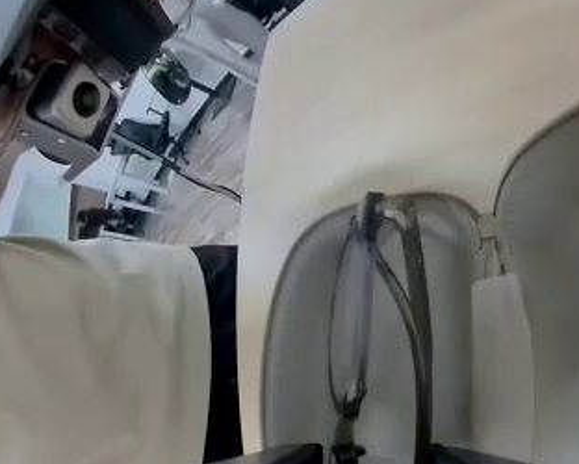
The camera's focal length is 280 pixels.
How far is the surface at (392,425) to the table located at (385,54)? 235 millimetres
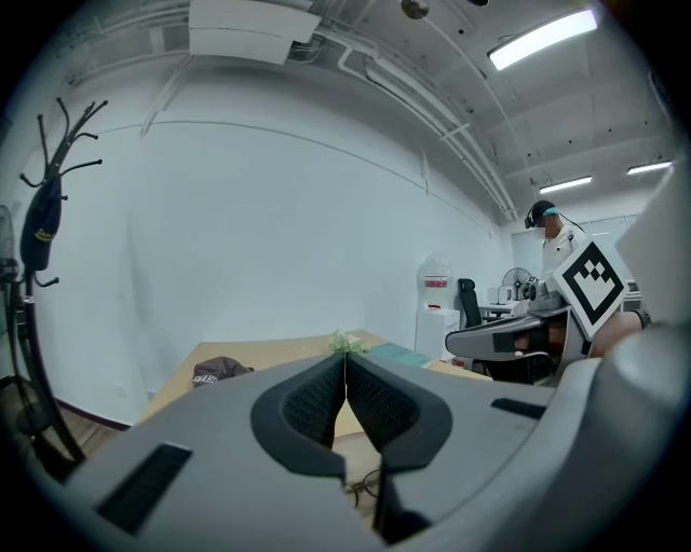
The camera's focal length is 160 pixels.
How far is the surface at (320,302) to the surface at (388,164)? 1620 millimetres
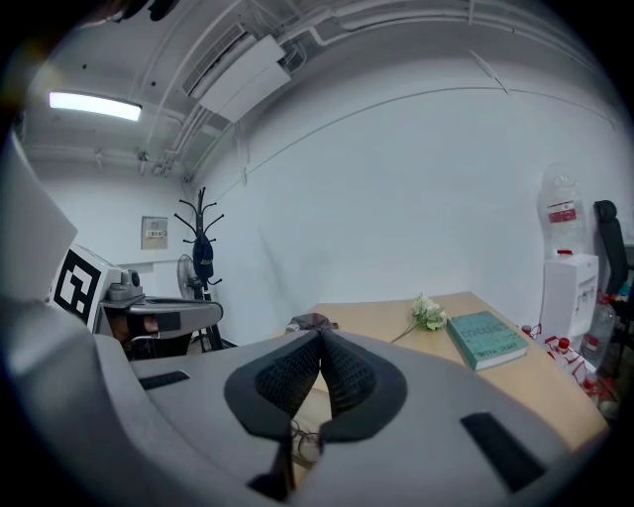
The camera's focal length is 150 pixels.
How far is the surface at (303,328) to the surface at (388,333)? 361 millimetres
